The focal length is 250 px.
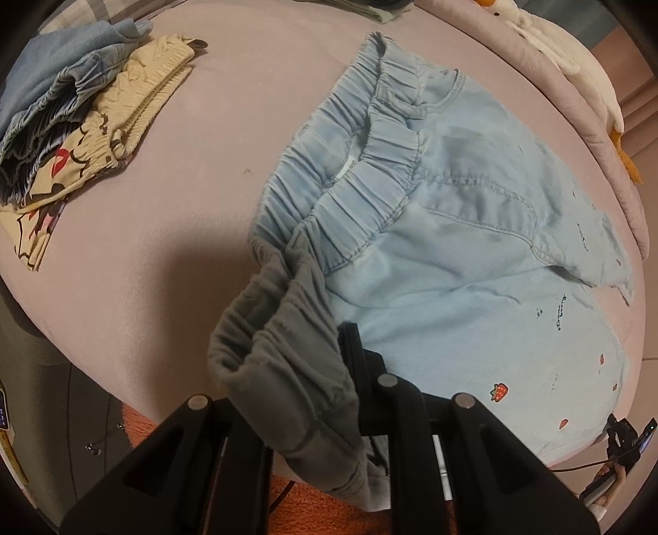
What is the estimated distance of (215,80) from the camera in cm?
15.7

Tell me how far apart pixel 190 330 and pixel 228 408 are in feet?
0.233

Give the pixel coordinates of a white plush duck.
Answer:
[568, 54]

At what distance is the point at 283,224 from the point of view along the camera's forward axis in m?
0.133

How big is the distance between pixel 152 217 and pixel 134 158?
6.1 cm

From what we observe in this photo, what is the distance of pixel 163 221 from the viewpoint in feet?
0.432

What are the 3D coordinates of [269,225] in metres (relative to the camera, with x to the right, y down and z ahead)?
(-0.031, -0.024, 0.131)

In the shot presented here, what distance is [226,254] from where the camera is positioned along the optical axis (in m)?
0.135

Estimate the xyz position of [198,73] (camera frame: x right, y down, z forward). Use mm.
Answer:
(-120, -180, 156)

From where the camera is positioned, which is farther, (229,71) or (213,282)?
(229,71)

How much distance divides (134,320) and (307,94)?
20.3cm

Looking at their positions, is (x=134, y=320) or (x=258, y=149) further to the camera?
(x=258, y=149)

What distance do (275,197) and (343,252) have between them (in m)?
0.049

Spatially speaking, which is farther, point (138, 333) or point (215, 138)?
point (215, 138)

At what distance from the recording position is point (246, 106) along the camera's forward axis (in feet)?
0.512

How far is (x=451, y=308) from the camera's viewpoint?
0.486ft

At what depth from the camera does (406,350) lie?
14.3 centimetres

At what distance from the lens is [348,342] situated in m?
0.104
